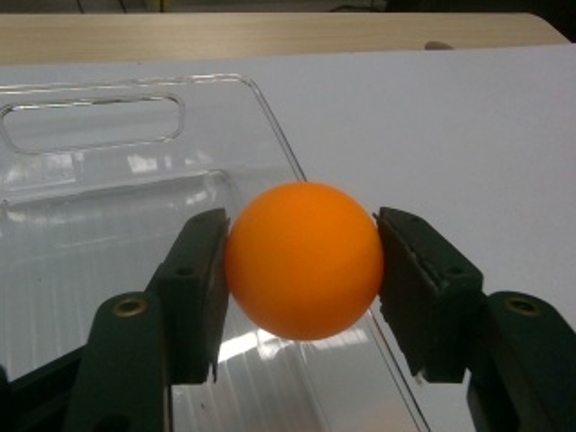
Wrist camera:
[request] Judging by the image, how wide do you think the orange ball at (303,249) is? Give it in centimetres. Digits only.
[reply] 3.4
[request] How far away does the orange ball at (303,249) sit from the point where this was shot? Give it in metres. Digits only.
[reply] 0.075
